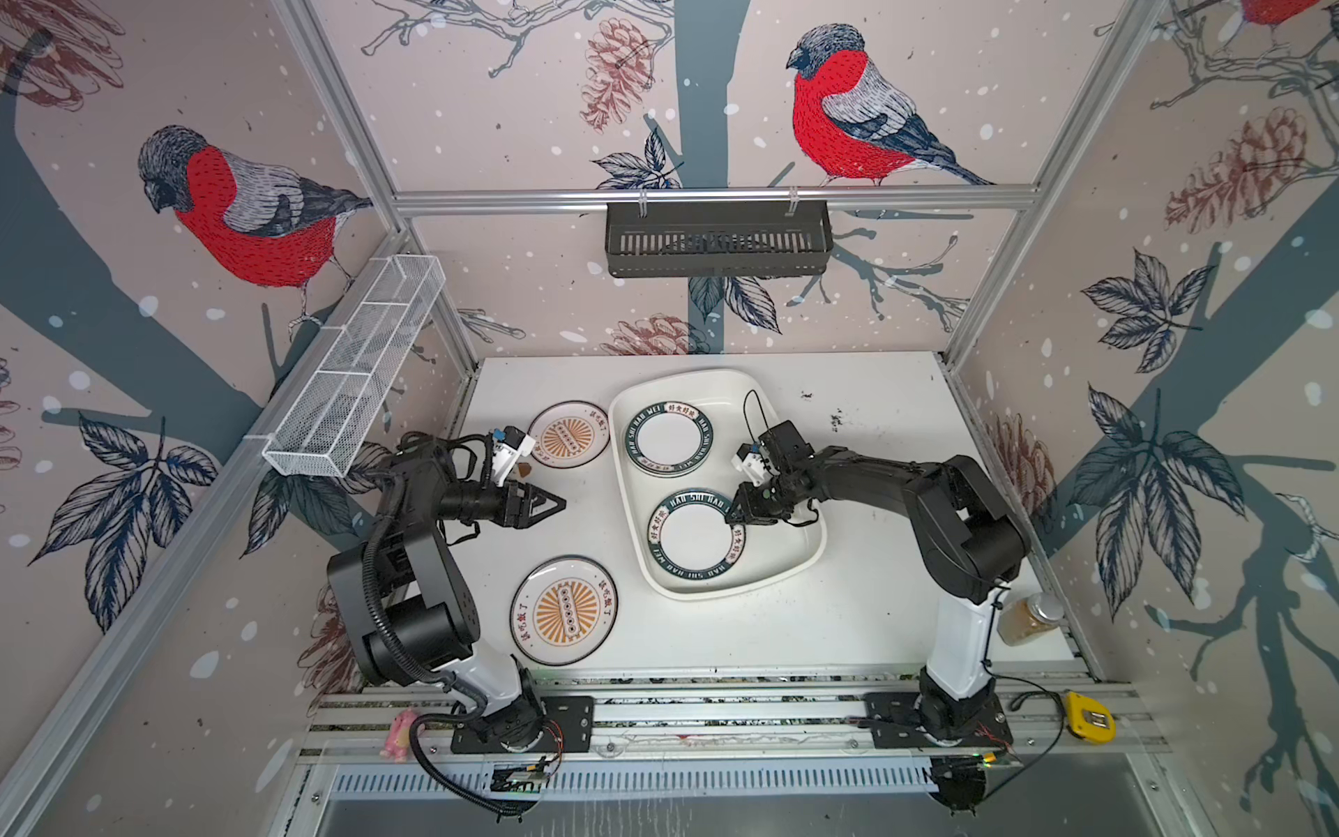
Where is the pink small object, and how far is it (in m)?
(397, 744), 0.712 m
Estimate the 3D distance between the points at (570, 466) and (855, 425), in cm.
61.1
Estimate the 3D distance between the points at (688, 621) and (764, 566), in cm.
16.0
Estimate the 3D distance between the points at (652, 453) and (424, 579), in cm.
59.9
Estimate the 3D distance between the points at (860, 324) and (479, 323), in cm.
91.1
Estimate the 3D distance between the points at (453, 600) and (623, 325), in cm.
83.8
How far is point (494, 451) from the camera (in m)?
0.78
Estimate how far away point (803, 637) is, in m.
0.83
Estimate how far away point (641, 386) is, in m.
1.05
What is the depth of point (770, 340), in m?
1.25
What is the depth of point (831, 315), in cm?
119.0
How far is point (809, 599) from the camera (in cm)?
87.0
